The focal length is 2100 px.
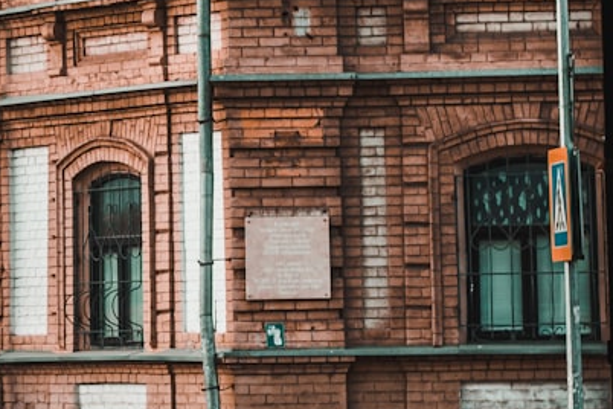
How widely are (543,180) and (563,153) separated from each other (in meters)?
4.01

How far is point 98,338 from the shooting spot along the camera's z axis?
21.5 m

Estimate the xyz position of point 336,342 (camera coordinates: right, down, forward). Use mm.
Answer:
(282, 1311, 20005)

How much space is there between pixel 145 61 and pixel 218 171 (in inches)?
58.1

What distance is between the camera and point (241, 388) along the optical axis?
1994 centimetres

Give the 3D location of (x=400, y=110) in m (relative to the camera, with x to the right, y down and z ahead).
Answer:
(0.89, -0.90, 20.26)

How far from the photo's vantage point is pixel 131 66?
69.2ft

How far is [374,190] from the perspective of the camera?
20205mm

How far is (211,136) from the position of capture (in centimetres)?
2016

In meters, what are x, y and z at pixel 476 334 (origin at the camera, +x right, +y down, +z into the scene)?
(1.63, 1.25, 20.29)

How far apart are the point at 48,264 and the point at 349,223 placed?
11.4ft

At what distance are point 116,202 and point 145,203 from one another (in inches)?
22.5

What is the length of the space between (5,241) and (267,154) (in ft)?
11.7

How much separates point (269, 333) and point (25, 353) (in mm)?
3118

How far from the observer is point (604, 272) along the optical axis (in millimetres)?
20349

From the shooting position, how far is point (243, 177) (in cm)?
2009

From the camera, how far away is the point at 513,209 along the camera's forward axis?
66.8 ft

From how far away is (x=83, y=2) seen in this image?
21303 mm
